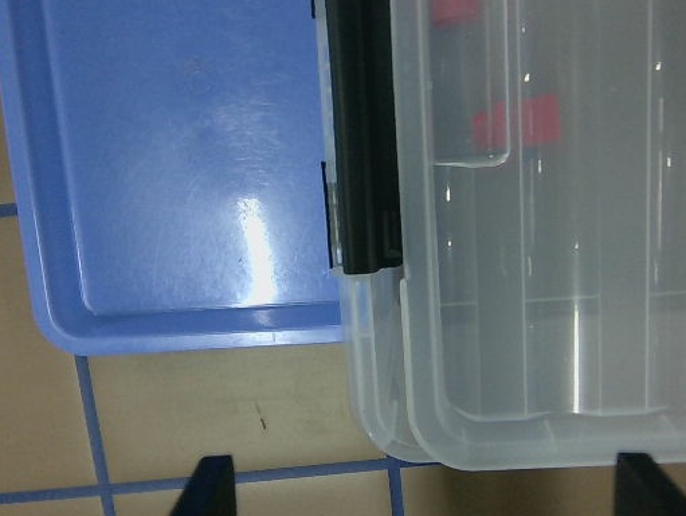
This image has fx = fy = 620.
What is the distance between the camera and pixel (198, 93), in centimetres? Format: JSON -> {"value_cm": 46.3}
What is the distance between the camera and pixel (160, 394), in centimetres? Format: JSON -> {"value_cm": 51.4}
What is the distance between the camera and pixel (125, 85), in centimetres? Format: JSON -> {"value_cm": 46.6}
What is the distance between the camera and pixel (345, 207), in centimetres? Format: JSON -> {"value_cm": 29.5}
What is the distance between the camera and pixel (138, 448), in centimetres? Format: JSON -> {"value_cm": 52.4}
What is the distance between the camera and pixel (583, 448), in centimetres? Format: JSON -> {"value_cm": 31.6}
